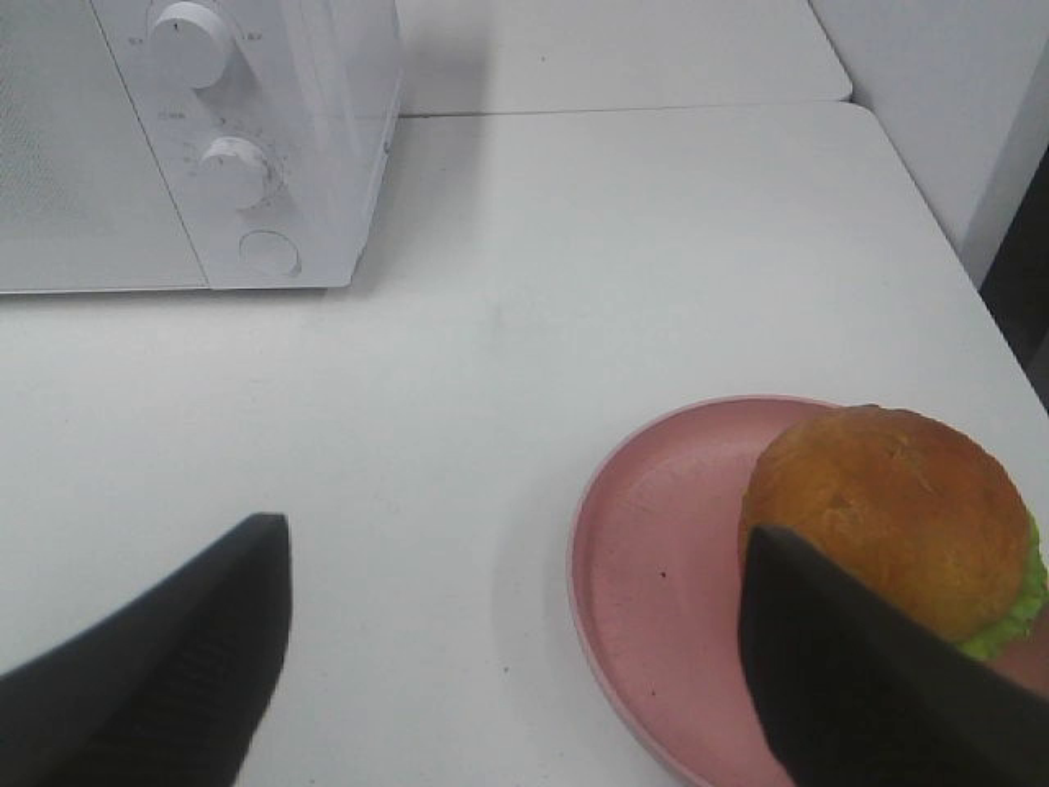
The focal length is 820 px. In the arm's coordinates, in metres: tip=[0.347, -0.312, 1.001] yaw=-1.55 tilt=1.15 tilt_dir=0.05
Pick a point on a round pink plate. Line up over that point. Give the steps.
Round pink plate: at (656, 576)
Going straight down, the gripper lands: below the image
Error right in the image: about 0.056 m
Error up in the image: about 0.141 m
Image right, in the arm's axes = (cos(yaw), sin(yaw)) = (cos(-1.55), sin(-1.55)) = (0.021, -1.000)
Image up, in the arm's axes = (-sin(yaw), cos(yaw)) = (1.000, 0.021)
Move = error right * image right + error up * image up = 0.056 * (0.021, -1.000) + 0.141 * (1.000, 0.021) = (0.142, -0.053) m
Target = tip + move = (0.347, -0.312) + (0.142, -0.053) = (0.489, -0.365) m
Distance to move = sqrt(0.142^2 + (-0.053)^2) = 0.152 m
Lined up before moving (within 0.02 m)? 0.152 >= 0.02, so no
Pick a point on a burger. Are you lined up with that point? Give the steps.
Burger: at (897, 515)
Going straight down, the gripper lands: below the image
Error right in the image: about 0.128 m
Error up in the image: about 0.103 m
Image right, in the arm's axes = (cos(yaw), sin(yaw)) = (cos(-1.55), sin(-1.55)) = (0.021, -1.000)
Image up, in the arm's axes = (-sin(yaw), cos(yaw)) = (1.000, 0.021)
Move = error right * image right + error up * image up = 0.128 * (0.021, -1.000) + 0.103 * (1.000, 0.021) = (0.106, -0.126) m
Target = tip + move = (0.347, -0.312) + (0.106, -0.126) = (0.453, -0.438) m
Distance to move = sqrt(0.106^2 + (-0.126)^2) = 0.165 m
Lined up (within 0.02 m)? 0.165 >= 0.02, so no
